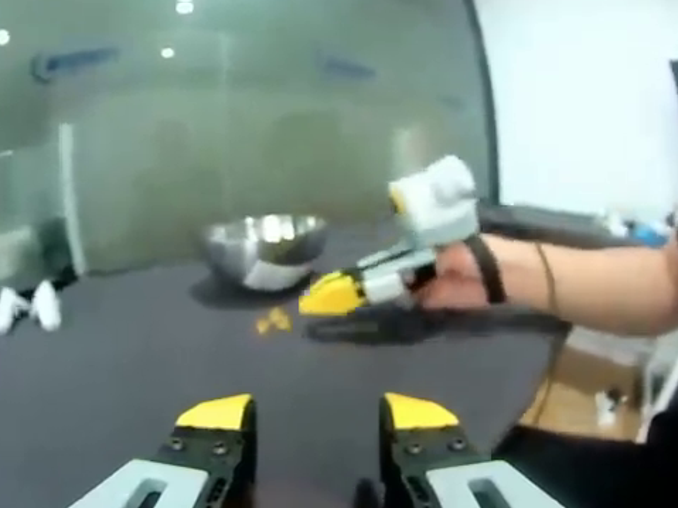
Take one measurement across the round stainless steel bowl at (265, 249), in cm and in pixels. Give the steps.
Actual span ≈ 15.9 cm
Edge pixels: (203, 254), (320, 254)
Span in the image = 320 − 203 = 117 px
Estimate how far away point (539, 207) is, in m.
1.16
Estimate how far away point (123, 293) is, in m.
0.45
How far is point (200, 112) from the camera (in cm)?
66.0
